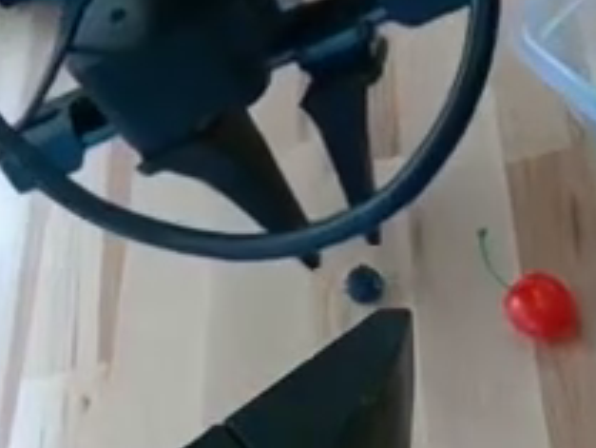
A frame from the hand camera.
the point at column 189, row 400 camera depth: 0.39 meters.
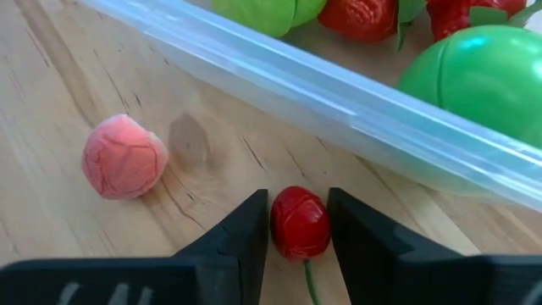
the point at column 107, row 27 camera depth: 0.13 meters.
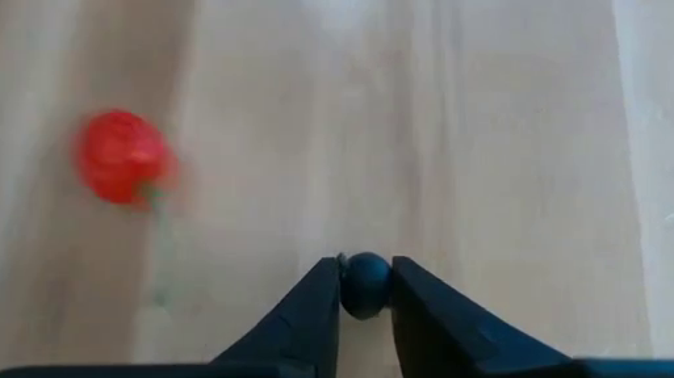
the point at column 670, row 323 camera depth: 0.11 meters.
